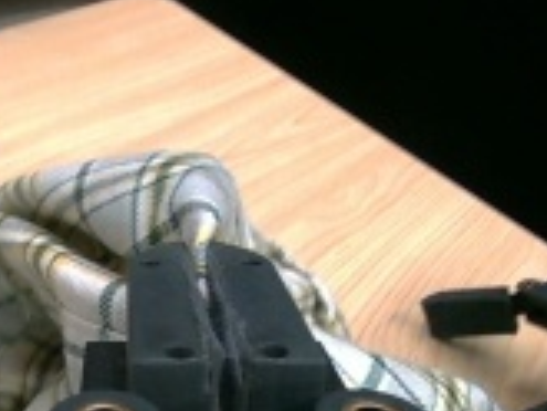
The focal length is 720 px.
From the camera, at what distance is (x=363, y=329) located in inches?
14.51

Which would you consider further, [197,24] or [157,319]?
[197,24]

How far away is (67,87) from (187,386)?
0.390m

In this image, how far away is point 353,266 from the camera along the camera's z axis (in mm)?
402

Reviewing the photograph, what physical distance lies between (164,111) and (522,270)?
0.753ft

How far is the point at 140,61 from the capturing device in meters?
0.488

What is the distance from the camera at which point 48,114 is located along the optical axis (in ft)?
1.358

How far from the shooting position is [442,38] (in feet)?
4.234

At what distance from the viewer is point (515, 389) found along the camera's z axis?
1.221 feet

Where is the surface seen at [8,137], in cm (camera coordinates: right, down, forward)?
(-14.7, -3.9, 38.6)

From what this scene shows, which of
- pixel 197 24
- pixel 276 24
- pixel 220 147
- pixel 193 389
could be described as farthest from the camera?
pixel 276 24

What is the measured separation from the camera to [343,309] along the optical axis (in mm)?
374

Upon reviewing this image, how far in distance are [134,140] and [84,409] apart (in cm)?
36.1

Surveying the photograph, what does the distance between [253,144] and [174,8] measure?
164 mm

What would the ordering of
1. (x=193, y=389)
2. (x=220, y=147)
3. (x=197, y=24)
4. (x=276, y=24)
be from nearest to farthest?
(x=193, y=389) < (x=220, y=147) < (x=197, y=24) < (x=276, y=24)

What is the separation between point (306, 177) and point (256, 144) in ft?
0.123

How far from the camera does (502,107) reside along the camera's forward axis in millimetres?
1280

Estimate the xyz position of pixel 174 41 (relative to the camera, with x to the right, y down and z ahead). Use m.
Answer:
(-0.073, -0.117, 0.522)

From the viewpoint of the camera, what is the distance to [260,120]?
0.479m

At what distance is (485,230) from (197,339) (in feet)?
1.325

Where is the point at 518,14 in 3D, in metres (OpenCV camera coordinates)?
(0.359, -0.285, 1.215)

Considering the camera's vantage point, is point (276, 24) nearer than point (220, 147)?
No
